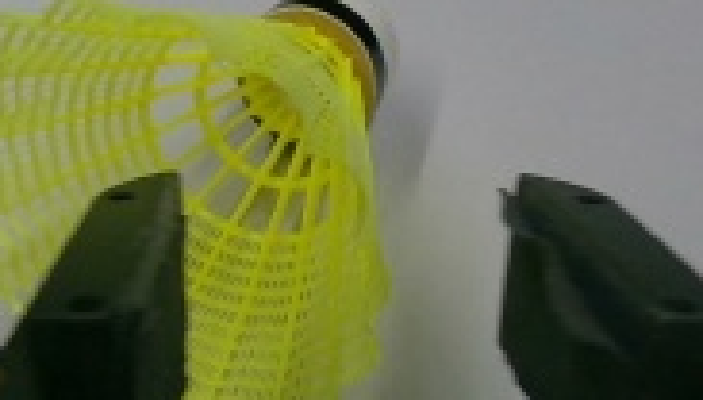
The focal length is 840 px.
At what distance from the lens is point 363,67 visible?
0.483 feet

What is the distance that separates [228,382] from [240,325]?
1.1cm

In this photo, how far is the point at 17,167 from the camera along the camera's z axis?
0.14 metres

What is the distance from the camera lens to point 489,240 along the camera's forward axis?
0.15 meters

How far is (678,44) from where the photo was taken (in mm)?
183

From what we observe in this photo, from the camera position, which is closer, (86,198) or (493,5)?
(86,198)

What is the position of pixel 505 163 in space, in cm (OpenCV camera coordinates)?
(2.9, -0.7, 16.1)

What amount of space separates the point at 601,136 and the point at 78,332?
0.12 meters

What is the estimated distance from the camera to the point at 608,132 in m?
0.17

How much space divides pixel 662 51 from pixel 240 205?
0.10 m

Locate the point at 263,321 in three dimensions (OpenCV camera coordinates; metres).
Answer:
(-0.015, 0.020, 0.135)

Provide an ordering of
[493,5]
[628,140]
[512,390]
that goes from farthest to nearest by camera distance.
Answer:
1. [493,5]
2. [628,140]
3. [512,390]

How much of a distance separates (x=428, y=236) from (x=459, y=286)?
0.039 ft

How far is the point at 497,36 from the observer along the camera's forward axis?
185mm

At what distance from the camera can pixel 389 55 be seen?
16.3 centimetres

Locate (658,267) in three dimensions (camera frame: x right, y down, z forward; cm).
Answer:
(3.0, 0.7, 8.3)

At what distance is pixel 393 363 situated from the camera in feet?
0.43

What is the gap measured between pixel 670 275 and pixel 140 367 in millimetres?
51

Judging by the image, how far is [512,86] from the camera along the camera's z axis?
17.5cm

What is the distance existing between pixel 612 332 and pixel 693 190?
0.09 metres

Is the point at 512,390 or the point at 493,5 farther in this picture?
the point at 493,5

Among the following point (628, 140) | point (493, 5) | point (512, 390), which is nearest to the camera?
point (512, 390)
